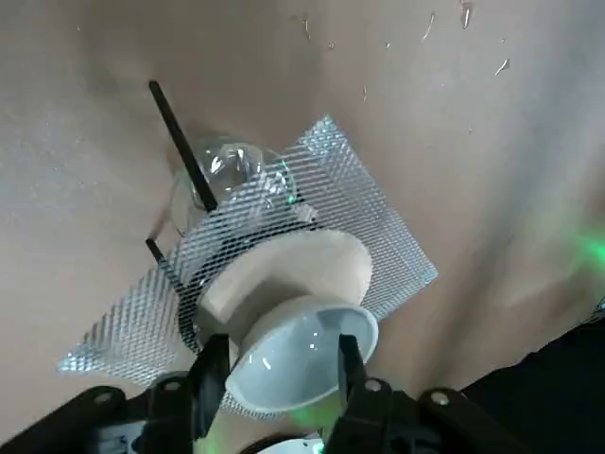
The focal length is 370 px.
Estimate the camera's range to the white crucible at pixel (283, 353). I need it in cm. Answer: 14.5 cm.
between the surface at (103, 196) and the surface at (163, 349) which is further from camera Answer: The surface at (103, 196).
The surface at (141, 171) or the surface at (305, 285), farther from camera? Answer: The surface at (141, 171).
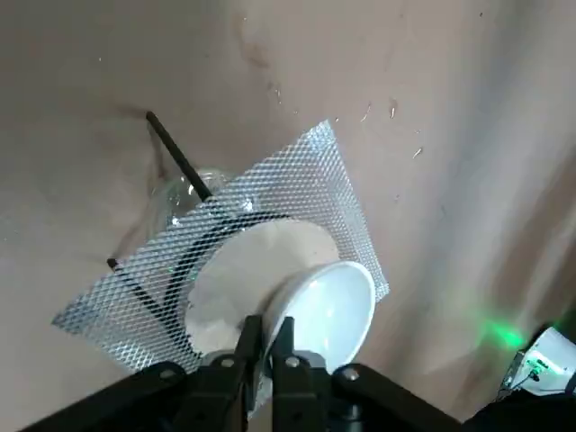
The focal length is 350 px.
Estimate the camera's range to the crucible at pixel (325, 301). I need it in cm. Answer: 16.3 cm.
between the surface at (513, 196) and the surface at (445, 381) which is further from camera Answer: The surface at (445, 381).
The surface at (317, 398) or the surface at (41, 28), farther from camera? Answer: The surface at (41, 28).
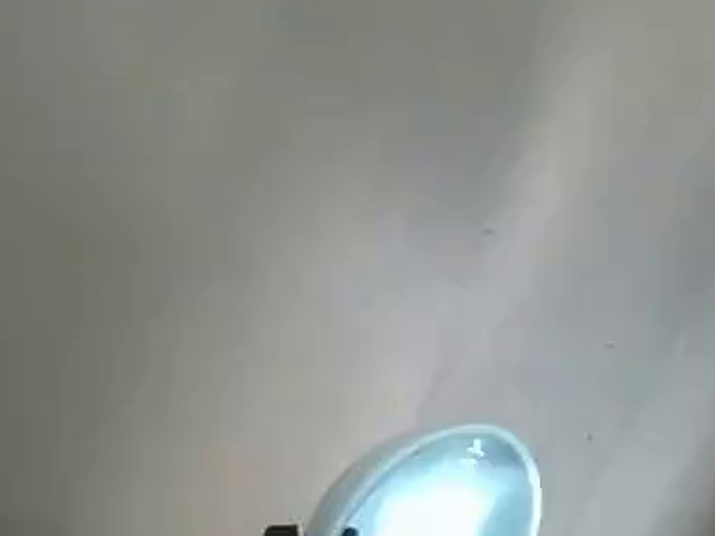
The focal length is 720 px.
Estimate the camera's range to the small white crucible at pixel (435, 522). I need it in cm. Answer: 17.0 cm.
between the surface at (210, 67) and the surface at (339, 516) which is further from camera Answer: The surface at (210, 67).
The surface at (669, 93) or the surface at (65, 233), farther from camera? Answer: The surface at (669, 93).
